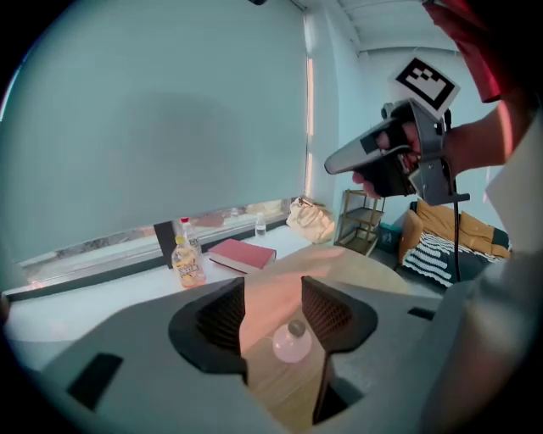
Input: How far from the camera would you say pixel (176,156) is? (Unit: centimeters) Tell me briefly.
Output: Along the camera's viewing axis, pixel (176,156) is 36.8 centimetres out.
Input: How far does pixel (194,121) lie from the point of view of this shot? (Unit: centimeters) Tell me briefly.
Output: Along the camera's viewing axis, pixel (194,121) is 36.9 centimetres out.
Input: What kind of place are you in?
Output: a room beside a large window with a blind
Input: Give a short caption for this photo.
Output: Gripper reaching over a round table by a window
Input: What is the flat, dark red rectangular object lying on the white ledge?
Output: a book or notebook
